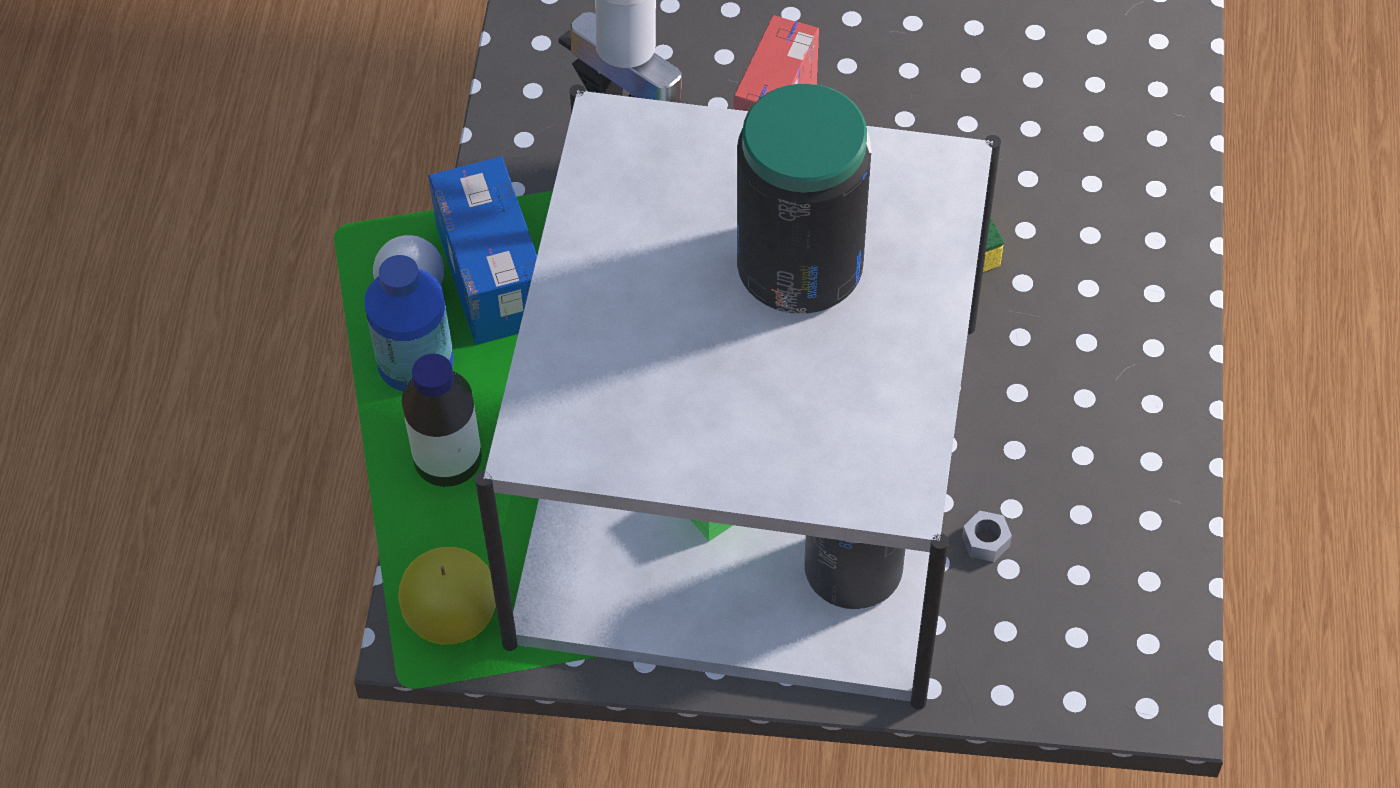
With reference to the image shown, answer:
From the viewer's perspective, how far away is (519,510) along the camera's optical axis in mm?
2024

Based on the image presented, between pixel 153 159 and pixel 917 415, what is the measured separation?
1.621 m

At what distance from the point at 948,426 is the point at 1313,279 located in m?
1.388

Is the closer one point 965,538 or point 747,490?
point 747,490

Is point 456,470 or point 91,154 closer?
point 456,470

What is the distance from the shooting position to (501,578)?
6.117 ft

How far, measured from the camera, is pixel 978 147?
1901 millimetres

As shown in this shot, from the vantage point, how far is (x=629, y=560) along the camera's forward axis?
198.0cm

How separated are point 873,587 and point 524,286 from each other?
14.67 inches

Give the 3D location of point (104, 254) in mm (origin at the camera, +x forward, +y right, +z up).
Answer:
(3082, -698, 163)

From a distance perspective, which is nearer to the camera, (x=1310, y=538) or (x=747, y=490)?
(x=747, y=490)

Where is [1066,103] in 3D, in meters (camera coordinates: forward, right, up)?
(2.231, 0.311, 0.247)

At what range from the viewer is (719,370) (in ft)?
5.908

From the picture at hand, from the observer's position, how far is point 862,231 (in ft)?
5.844

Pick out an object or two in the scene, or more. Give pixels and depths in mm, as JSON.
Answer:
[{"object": "jar", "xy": [802, 198], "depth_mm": 1709}]

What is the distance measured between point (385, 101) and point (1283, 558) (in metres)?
1.199

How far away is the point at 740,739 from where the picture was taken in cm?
274.0

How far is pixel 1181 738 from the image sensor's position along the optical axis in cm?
191.5
